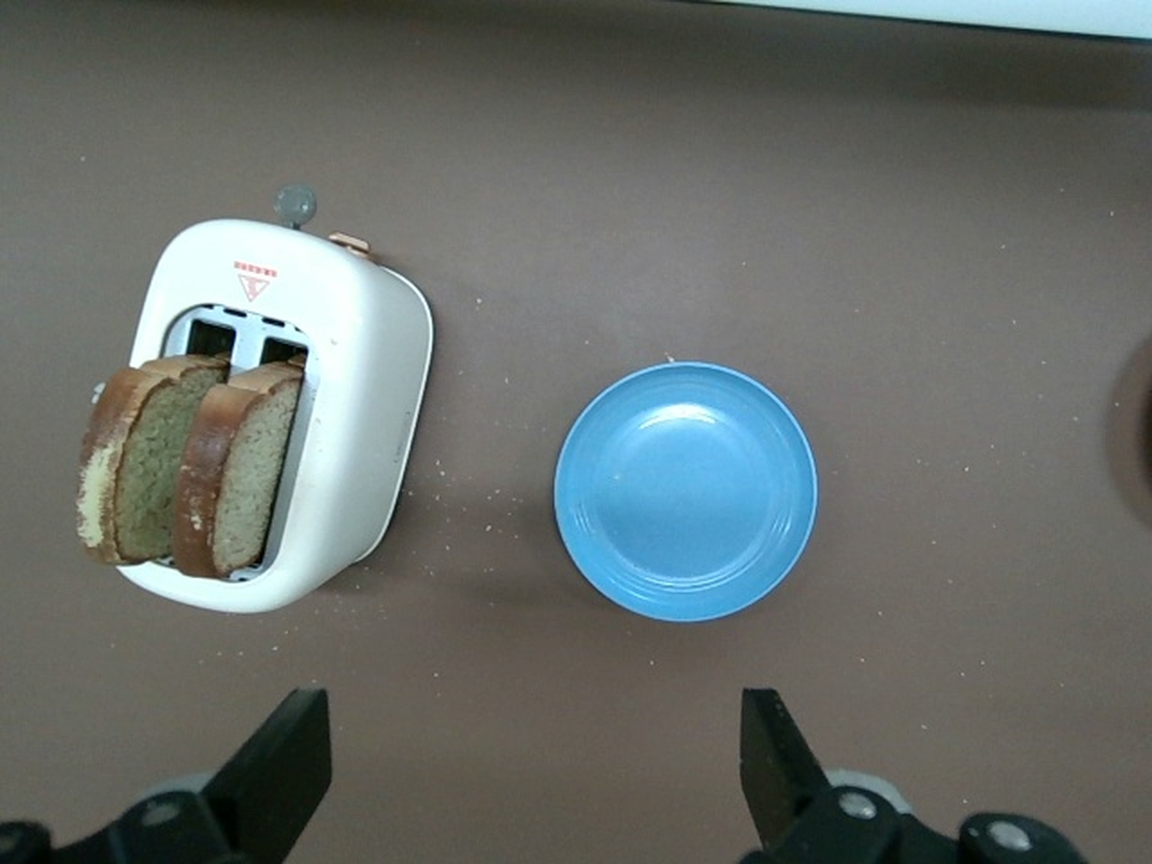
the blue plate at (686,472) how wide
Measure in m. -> ~0.196 metres
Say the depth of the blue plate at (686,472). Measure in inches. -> ~21.2 inches
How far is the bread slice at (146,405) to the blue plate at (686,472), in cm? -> ~35.8 centimetres
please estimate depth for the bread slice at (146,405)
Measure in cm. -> ~32.9 centimetres
